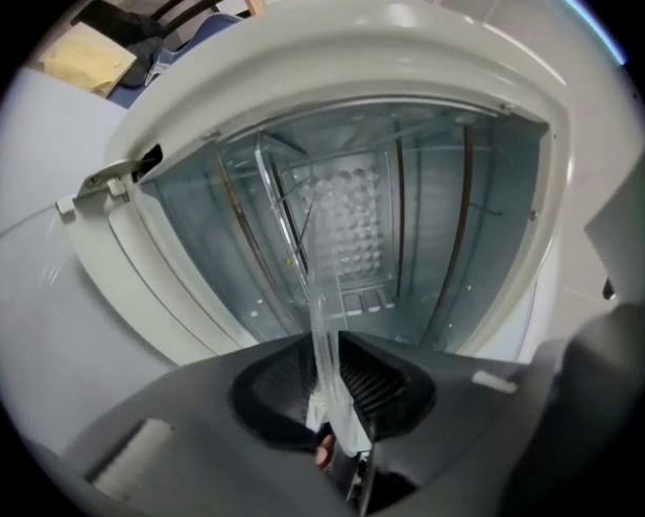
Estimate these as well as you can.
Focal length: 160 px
camera range to the surface at 396,329	27 cm.
the surface at 275,169 range from camera	21 cm.
the surface at 406,287 range from camera	31 cm.
the surface at 382,180 z-depth	26 cm.
the surface at 386,302 distance from lens	33 cm.
range to the surface at 389,218	30 cm.
the surface at 392,222 depth (from camera)	30 cm.
real distance the surface at 392,222 to the surface at 386,302	17 cm.
